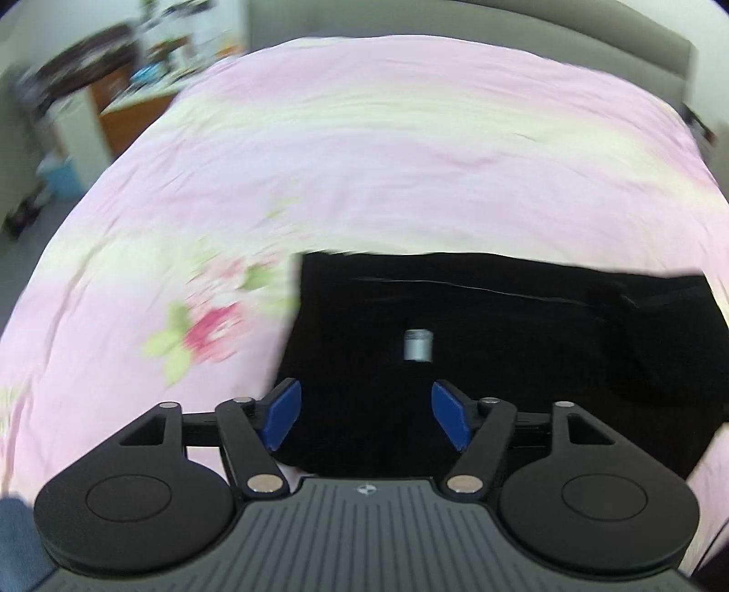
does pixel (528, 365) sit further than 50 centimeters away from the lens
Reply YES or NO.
NO.
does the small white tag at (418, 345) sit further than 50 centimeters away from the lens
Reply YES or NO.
NO.
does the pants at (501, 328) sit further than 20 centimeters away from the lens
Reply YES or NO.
YES.
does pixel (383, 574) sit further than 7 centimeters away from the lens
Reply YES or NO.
NO.
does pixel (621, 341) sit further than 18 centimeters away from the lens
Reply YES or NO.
YES.
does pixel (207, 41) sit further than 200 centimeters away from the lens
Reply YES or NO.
NO.
